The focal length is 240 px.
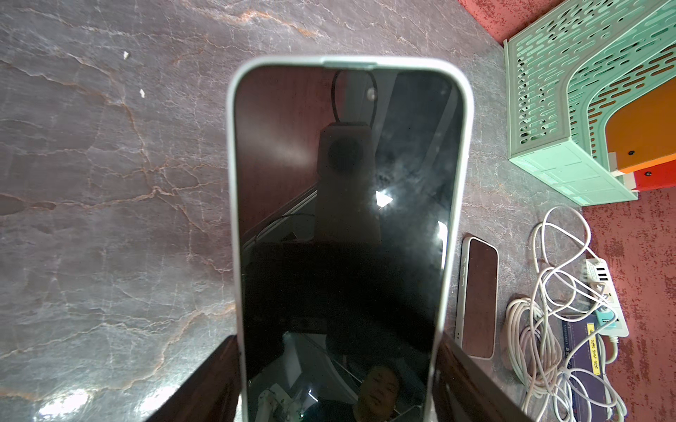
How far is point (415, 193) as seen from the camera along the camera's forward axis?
7.6 centimetres

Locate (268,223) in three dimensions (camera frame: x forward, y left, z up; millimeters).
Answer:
(79, 22, -4)

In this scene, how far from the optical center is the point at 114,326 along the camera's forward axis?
0.527ft

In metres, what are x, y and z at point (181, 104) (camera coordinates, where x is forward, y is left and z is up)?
(0.200, 0.130, 0.083)

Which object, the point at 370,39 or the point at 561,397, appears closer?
the point at 370,39

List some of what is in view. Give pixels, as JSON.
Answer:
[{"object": "phone", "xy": [344, 218]}]

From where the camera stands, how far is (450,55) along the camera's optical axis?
0.406 meters

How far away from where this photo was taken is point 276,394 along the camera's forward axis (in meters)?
0.087

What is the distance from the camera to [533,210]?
472 millimetres

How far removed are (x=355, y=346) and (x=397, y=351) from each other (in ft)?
0.049

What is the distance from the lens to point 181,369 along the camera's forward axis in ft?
0.569

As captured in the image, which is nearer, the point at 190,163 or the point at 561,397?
the point at 190,163

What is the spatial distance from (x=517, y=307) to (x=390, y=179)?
43.9 centimetres

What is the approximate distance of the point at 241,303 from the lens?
83 millimetres

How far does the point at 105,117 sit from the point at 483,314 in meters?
0.463

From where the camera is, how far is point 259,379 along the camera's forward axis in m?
0.086

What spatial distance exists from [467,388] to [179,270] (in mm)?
194

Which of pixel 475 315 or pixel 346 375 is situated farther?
pixel 475 315
